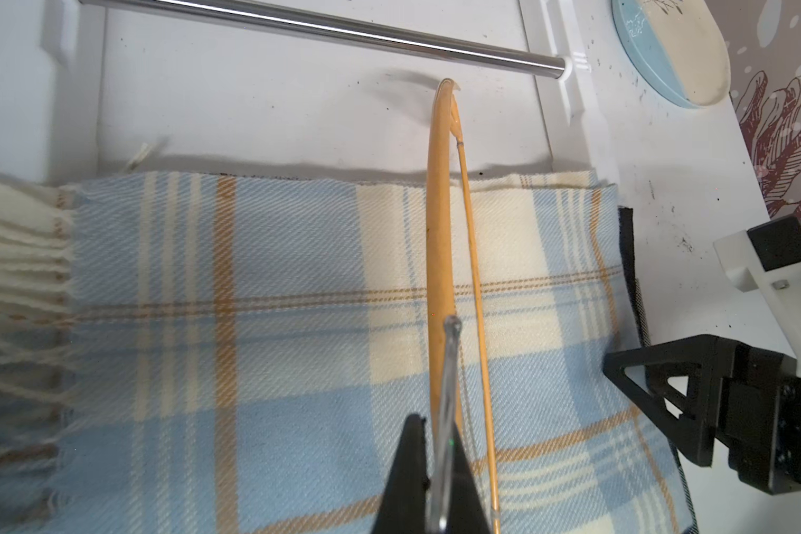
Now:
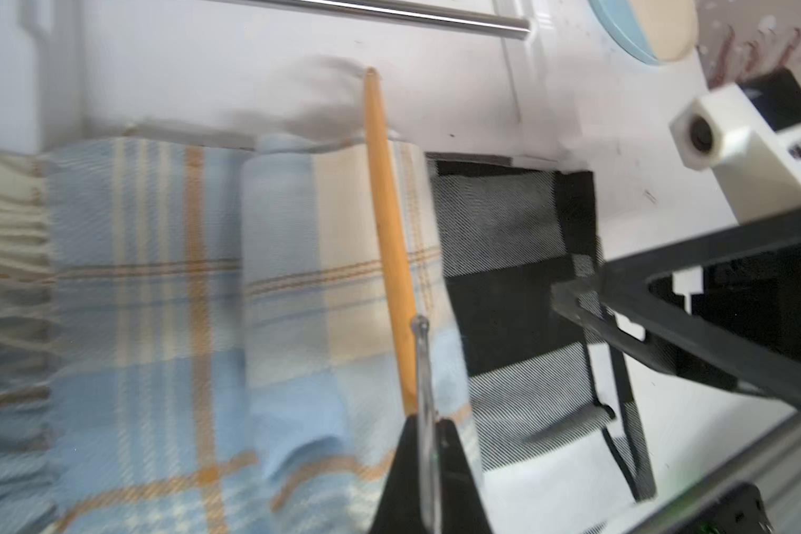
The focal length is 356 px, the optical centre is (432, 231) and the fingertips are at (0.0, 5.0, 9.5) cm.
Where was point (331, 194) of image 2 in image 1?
[369, 221]
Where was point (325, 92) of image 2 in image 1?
[354, 121]
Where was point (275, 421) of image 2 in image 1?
[305, 484]
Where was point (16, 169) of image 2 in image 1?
[41, 199]
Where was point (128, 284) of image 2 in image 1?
[151, 326]
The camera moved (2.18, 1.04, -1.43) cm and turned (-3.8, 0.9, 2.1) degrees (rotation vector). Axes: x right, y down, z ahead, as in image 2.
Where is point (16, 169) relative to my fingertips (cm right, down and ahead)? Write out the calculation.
Match in image 1: (41, 199)
Lens distortion: small, but non-square pixels can throw off triangulation
Estimated depth ≈ 16.5 cm
Right of the camera ≈ -19.4 cm
Down from the camera ≈ -2.7 cm
Offset = (right, down, depth) − fingertips = (-19.4, -2.7, 16.5) − (0.0, 5.0, 9.5) = (-19.4, -7.7, 7.0) cm
Between the fingers? no
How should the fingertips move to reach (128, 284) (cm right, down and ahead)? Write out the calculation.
Match in image 1: (151, 326)
Lens distortion: small, but non-square pixels can throw off triangulation
Estimated depth ≈ 18.3 cm
Right of the camera = (x − centre x) × depth / focal length = (128 − 432) × 18.3 / 356 = -15.6 cm
Down from the camera = (y − centre y) × depth / focal length = (284 − 231) × 18.3 / 356 = 2.7 cm
Offset = (right, down, depth) − fingertips = (-15.6, 2.7, 18.3) − (0.0, 5.0, 9.5) = (-15.6, -2.3, 8.8) cm
Between the fingers? no
